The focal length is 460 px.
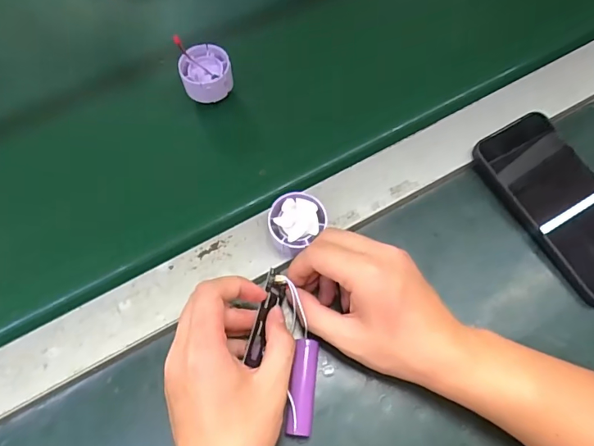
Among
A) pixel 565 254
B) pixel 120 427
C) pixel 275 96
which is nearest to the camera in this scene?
pixel 120 427

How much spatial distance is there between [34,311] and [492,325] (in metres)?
0.378

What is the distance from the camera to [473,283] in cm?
38.1

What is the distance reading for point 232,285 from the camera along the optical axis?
1.008ft

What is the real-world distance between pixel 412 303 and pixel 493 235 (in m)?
0.124

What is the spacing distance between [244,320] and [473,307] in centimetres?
19.0

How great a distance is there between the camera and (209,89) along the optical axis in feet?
1.350

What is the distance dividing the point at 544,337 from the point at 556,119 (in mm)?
192

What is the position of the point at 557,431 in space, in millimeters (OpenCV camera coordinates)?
(163, 130, 285)

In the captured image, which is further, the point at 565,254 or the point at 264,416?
the point at 565,254

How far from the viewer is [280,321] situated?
329 mm

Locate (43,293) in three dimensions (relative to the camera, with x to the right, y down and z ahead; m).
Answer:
(-0.217, 0.060, 0.389)

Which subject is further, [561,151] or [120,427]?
[561,151]

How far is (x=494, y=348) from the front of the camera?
12.01 inches

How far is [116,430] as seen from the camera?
328 mm

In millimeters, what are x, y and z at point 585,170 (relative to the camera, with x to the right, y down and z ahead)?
(248, -45, 393)

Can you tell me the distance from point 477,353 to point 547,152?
7.94 inches

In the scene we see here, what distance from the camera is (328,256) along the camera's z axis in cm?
31.2

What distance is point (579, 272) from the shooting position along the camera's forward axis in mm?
361

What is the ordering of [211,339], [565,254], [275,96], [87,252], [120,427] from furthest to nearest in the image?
1. [275,96]
2. [87,252]
3. [565,254]
4. [120,427]
5. [211,339]

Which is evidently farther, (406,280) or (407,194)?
(407,194)

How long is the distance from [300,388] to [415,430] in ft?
0.293

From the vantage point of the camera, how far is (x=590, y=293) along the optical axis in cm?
35.6
